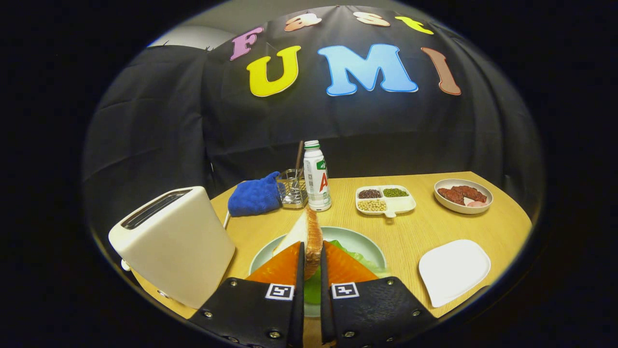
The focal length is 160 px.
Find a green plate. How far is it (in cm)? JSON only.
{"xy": [359, 240], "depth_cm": 24.6}
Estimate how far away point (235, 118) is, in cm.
69.6
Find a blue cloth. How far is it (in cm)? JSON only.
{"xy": [254, 197], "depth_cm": 41.0}
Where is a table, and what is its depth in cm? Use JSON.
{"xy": [435, 227], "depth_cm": 25.2}
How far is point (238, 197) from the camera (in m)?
0.401
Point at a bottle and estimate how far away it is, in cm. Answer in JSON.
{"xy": [317, 177], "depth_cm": 38.7}
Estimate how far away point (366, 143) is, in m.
0.563
